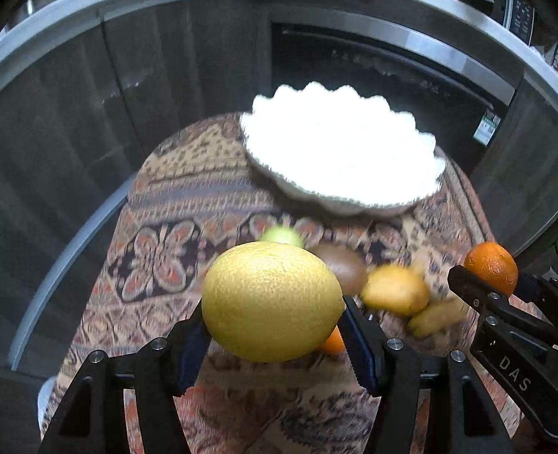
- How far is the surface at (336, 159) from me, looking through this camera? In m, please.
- The camera is 0.33 m from the surface at (336, 159).
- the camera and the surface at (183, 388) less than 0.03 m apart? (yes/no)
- No.
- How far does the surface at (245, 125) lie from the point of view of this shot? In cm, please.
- Approximately 27 cm.
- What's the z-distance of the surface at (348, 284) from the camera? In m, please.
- About 0.18 m from the camera.
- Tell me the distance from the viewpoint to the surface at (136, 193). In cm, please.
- Close to 28 cm.
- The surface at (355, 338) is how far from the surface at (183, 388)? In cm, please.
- It comes to 6 cm.
